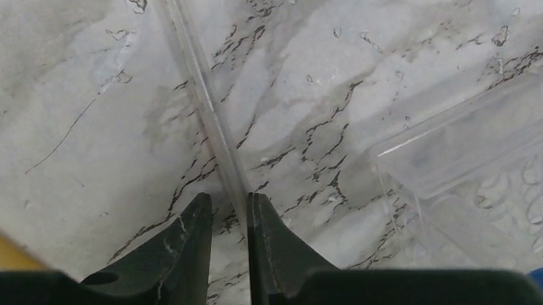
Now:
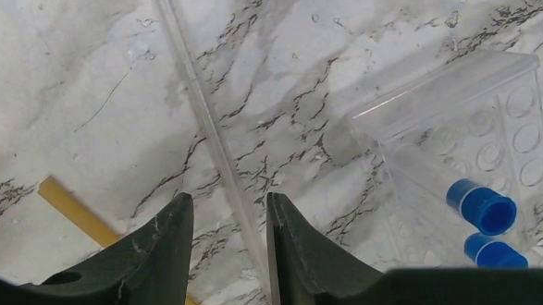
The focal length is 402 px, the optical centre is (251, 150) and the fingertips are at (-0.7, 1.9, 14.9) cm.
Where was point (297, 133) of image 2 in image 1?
[308, 172]
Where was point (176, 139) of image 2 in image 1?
[158, 180]
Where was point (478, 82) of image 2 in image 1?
[539, 121]
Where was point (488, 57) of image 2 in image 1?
[539, 83]
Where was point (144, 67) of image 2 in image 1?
[117, 92]
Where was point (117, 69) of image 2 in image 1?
[80, 95]
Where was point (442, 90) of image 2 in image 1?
[483, 121]
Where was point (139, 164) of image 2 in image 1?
[110, 212]
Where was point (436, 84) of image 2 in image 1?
[475, 114]
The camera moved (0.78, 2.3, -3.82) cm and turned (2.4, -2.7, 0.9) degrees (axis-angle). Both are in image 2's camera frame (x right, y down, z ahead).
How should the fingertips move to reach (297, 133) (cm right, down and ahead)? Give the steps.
Same point in image 1: (308, 172)
Lens distortion: small
With the camera's turn undone = (308, 172) rotated by (-2.4, 2.7, -0.9) degrees = (328, 188)
Parallax in y = 188 - 133 = 55 px
Pixels from centre = 188 - 150 = 38 px
Depth = (focal length * move down - pixels from centre * move ahead) / parallax = (402 * 2.3 - 38 * (-3.82)) / 55 = (924.6 - (-145.16)) / 55 = 1069.76 / 55 = 19.5 cm
Right of the camera = (x - centre x) * depth / focal length = (297 - 251) * 19.5 / 402 = 2.2 cm
Down from the camera = (y - centre y) * depth / focal length = (133 - 150) * 19.5 / 402 = -0.8 cm
From the fingertips = (right, down, depth) - fingertips = (2.2, -0.8, 19.5) - (-0.7, 1.9, 14.9) = (2.9, -2.7, 4.6) cm
Would closing now pinch that exact spot? no
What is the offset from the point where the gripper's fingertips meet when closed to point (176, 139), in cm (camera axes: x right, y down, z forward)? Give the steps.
Same point in image 1: (158, 180)
Lens distortion: small
With the camera's turn undone = (158, 180) rotated by (-2.4, 2.7, -0.9) degrees = (178, 198)
Parallax in y = 198 - 139 = 59 px
Pixels from centre = 198 - 150 = 48 px
Depth = (focal length * move down - pixels from centre * move ahead) / parallax = (402 * 2.3 - 48 * (-3.82)) / 59 = (924.6 - (-183.36)) / 59 = 1107.96 / 59 = 18.8 cm
Right of the camera = (x - centre x) * depth / focal length = (176 - 251) * 18.8 / 402 = -3.5 cm
Down from the camera = (y - centre y) * depth / focal length = (139 - 150) * 18.8 / 402 = -0.5 cm
From the fingertips = (right, down, depth) - fingertips = (-3.5, -0.5, 18.8) - (-0.7, 1.9, 14.9) = (-2.8, -2.4, 3.9) cm
Would closing now pinch that exact spot? no
